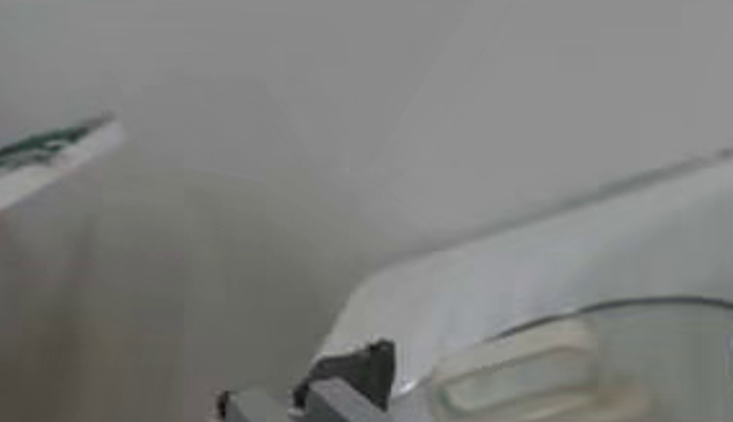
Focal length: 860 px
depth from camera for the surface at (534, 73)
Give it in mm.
About 705 millimeters
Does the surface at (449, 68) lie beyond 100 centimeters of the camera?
Nope
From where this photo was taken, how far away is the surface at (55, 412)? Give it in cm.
About 96.7 centimeters
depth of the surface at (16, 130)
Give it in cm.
About 85.5 centimeters
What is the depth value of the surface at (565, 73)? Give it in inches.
About 27.5 inches
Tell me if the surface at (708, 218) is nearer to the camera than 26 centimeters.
Nope
